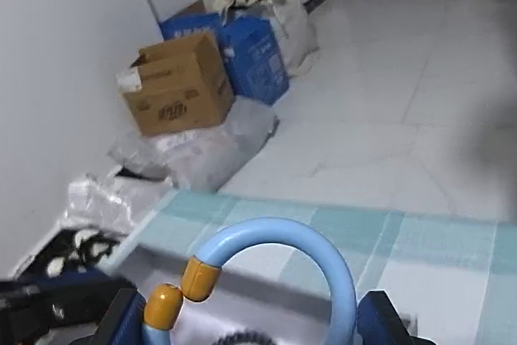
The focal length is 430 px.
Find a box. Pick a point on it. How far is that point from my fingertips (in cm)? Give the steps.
Where the fingertips would meet: pixel (258, 304), depth ≈ 12.9 cm
Box: pixel (175, 88), depth ≈ 113.2 cm
Ahead = object depth − fingertip depth = 113.2 − 12.9 = 100.3 cm
Right of the fingertips ≈ -21.4 cm
Down from the fingertips ≈ -29.5 cm
Straight-line distance = √(ahead² + right² + down²) = √(100.3² + (-21.4)² + (-29.5)²) = 106.7 cm
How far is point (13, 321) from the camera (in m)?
0.123
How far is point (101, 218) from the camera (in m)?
1.082
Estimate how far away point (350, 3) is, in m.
2.220
